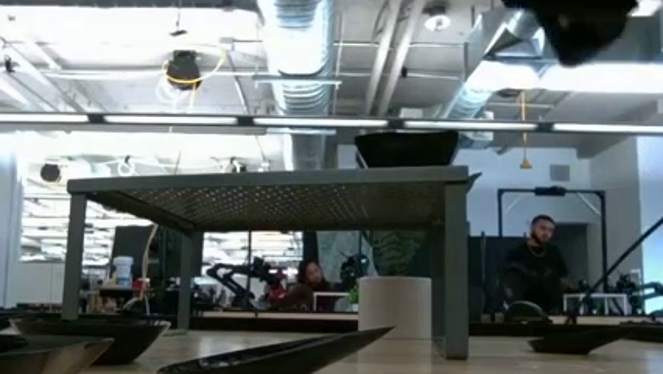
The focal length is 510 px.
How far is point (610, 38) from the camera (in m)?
0.301
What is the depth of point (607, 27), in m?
0.279
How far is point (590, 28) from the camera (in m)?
0.324
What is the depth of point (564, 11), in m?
0.261
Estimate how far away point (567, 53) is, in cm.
33.4
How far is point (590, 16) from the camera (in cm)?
26.7
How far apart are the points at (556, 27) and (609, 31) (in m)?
0.039
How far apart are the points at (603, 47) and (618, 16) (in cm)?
4.7
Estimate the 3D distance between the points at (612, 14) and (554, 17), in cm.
7.2
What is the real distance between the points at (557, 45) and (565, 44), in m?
0.005
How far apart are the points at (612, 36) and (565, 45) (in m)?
0.036
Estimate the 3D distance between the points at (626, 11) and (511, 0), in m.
0.069
